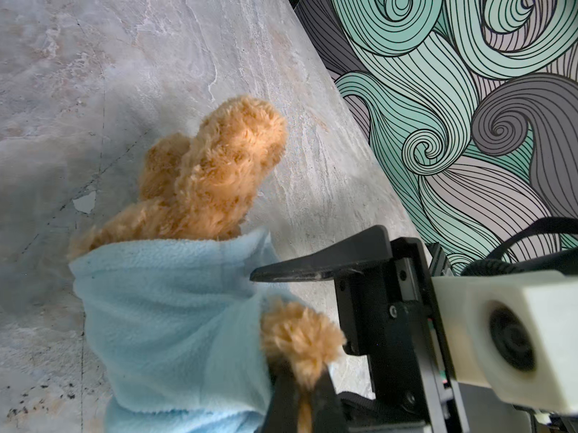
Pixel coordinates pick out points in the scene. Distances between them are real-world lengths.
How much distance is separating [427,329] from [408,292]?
0.070ft

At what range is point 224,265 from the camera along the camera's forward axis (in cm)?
13.2

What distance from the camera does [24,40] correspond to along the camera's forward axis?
0.240 metres

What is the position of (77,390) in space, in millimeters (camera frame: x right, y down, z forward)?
(-154, 119, 180)

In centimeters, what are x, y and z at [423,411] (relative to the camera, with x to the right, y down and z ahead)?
(6.7, 9.1, 11.6)

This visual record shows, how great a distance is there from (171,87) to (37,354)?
28.3 centimetres

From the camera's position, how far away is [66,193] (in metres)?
0.218

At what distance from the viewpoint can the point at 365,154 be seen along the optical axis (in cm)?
57.6

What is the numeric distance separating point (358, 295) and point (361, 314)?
1.2cm

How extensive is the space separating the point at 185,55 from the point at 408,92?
0.500 m

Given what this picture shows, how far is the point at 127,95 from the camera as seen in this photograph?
28.0 cm

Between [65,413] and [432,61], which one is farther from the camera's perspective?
[432,61]

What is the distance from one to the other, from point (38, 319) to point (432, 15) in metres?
0.748

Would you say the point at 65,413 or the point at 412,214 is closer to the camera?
the point at 65,413

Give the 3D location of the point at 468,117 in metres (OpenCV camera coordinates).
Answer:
(0.406, -0.207, 0.535)

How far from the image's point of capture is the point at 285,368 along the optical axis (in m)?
0.076

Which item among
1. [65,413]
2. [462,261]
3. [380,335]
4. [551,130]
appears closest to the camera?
[380,335]

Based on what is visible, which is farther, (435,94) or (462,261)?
(462,261)

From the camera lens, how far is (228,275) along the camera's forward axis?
132mm

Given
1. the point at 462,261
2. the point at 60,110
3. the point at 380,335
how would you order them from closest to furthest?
the point at 380,335, the point at 60,110, the point at 462,261

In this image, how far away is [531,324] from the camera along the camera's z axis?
63 mm

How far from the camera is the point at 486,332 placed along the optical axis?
8.0 centimetres

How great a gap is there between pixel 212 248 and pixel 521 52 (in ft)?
2.160
